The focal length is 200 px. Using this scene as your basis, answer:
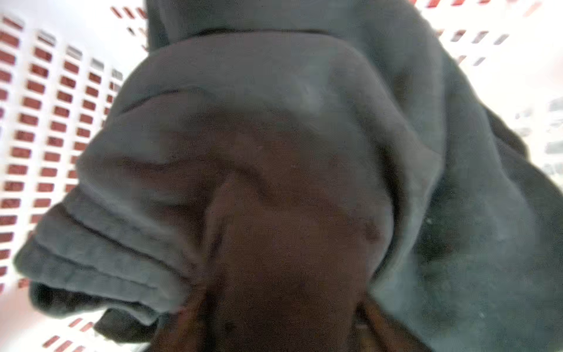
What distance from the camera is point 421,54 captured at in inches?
3.28

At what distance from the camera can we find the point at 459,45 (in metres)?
0.113

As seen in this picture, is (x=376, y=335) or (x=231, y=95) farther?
(x=231, y=95)

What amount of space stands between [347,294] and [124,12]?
0.210m

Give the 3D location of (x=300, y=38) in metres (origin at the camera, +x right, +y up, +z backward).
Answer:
(0.009, 0.052, -0.081)

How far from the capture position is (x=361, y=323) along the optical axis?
6.6 cm

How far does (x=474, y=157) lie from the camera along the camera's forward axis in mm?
87

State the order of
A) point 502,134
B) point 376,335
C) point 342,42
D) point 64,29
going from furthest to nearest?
point 64,29 > point 502,134 > point 342,42 > point 376,335

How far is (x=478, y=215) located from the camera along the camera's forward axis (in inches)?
3.28

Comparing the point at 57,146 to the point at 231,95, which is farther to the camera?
the point at 57,146

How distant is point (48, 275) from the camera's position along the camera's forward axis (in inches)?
3.44

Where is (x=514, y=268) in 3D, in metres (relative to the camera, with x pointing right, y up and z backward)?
(0.099, -0.037, -0.083)

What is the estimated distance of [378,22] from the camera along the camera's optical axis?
8.5 cm

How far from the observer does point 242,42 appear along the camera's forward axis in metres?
0.083

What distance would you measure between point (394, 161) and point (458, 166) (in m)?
0.033

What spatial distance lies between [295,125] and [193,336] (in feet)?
0.249

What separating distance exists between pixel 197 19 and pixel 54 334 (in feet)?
0.685

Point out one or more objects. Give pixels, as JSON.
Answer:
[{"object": "dark fabric", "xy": [274, 122]}]
